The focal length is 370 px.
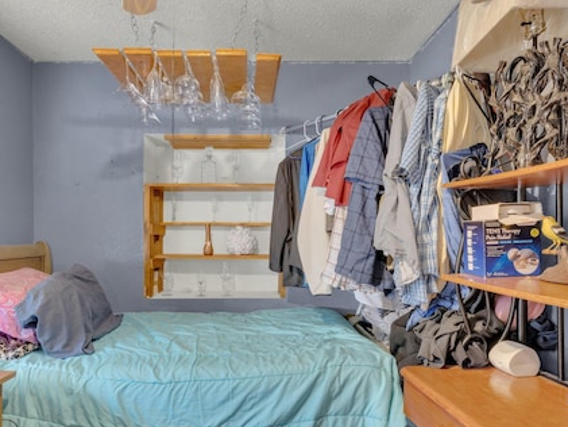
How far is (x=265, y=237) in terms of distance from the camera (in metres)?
2.96

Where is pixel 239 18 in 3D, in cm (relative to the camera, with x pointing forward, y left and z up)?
(228, 28, 117)

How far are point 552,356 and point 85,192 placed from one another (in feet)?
9.87

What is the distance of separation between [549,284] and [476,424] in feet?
1.63

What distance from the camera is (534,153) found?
120 centimetres

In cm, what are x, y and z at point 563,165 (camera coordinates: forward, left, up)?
(101, -72, 12)

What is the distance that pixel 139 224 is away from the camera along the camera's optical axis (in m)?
2.83

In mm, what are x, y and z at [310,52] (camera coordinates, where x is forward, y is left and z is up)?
(2787, -187, 1174)

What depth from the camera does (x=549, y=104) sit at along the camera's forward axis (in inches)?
45.9

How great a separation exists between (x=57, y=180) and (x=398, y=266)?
8.54 ft

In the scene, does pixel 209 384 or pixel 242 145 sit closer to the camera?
pixel 209 384

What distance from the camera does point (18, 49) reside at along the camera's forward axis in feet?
8.51

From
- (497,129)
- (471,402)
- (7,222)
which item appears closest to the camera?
(471,402)

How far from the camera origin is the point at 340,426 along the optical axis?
1.52 metres

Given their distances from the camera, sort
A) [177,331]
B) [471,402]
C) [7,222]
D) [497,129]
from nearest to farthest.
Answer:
[471,402], [497,129], [177,331], [7,222]

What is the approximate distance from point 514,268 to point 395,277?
17.5 inches

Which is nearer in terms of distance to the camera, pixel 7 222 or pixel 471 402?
pixel 471 402

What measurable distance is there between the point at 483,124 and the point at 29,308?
6.83 ft

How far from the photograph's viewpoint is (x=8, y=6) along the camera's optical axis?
82.4 inches

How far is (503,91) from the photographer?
1.33 meters

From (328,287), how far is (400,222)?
0.55 metres

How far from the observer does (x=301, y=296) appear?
2904mm

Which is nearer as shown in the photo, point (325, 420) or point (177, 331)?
point (325, 420)
